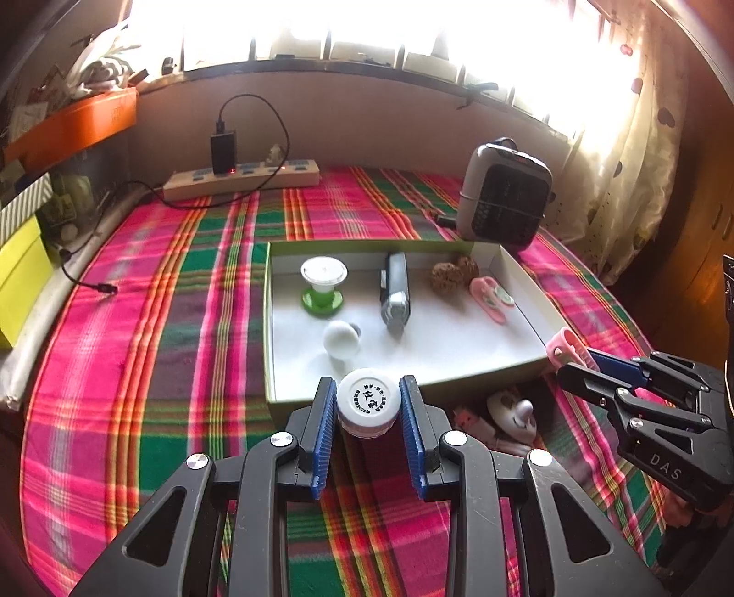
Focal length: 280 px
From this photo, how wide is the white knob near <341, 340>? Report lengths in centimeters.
2.4 cm.

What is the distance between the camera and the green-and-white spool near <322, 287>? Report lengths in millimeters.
209 mm.

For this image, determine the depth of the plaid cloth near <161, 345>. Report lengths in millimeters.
174 mm.

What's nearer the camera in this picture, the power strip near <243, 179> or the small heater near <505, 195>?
The small heater.

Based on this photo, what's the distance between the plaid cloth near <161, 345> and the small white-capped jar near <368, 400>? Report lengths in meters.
0.171 m.

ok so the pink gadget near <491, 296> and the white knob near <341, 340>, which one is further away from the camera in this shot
The pink gadget.

